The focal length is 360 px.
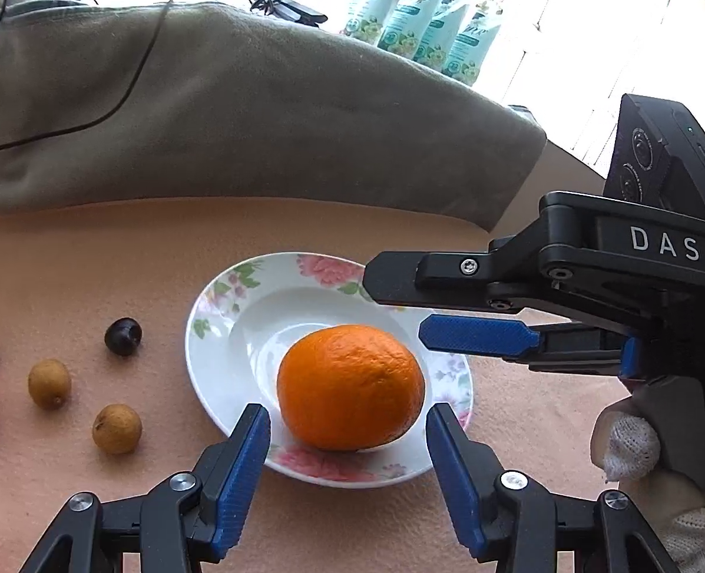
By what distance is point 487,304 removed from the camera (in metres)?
0.103

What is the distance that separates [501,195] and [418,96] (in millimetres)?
222

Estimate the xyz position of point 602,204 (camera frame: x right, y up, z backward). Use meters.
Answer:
(0.059, 0.021, -0.069)

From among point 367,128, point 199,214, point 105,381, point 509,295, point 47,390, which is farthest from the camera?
point 367,128

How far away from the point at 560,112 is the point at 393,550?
6.262ft

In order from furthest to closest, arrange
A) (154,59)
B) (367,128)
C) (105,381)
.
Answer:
(367,128)
(154,59)
(105,381)

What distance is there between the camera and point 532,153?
1.467 feet

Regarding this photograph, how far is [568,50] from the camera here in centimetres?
116.1

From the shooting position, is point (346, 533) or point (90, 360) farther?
point (90, 360)

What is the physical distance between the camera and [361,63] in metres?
0.289

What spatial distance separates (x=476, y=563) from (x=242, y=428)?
6.25 inches

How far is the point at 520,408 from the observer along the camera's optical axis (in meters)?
0.255

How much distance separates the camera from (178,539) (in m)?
0.051

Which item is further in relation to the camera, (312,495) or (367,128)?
(367,128)

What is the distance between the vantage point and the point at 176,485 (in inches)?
2.65

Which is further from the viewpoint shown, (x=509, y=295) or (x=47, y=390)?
(x=47, y=390)

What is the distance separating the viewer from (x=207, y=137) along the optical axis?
267 millimetres

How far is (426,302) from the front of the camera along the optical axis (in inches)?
4.43

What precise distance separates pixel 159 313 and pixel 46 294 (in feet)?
0.310

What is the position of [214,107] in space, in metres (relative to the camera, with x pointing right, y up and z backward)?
(-0.110, 0.147, -0.253)

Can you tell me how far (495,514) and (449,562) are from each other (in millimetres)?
128

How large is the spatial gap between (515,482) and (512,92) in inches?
62.95

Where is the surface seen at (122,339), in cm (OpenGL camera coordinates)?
(-13.3, -2.8, -17.8)
